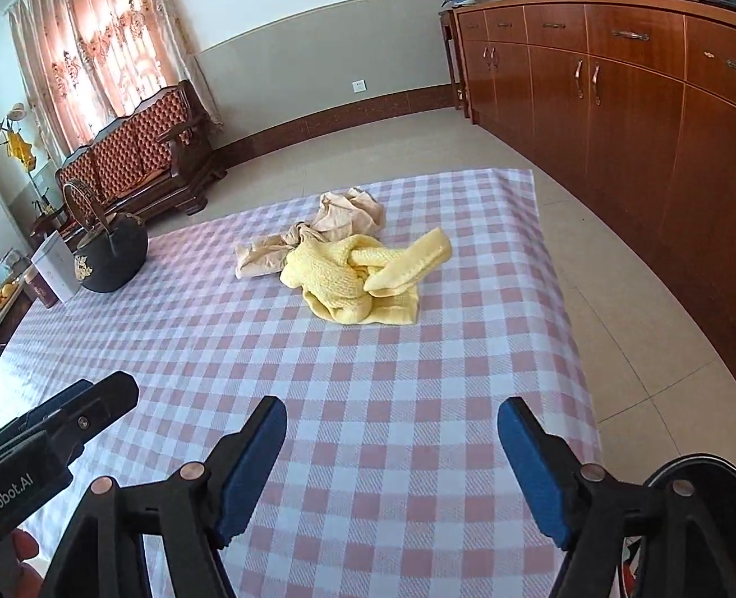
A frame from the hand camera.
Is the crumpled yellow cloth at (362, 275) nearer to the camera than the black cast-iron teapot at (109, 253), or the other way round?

That's the crumpled yellow cloth.

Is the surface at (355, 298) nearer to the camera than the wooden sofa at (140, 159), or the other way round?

That's the surface at (355, 298).

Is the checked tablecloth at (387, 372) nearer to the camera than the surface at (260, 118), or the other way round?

That's the checked tablecloth at (387, 372).

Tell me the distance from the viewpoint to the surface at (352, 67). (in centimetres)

Approximately 203.9 cm.

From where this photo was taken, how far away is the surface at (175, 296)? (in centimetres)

Depth: 36.5 cm.

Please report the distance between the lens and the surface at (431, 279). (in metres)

Roughly 0.265 m from the viewpoint.

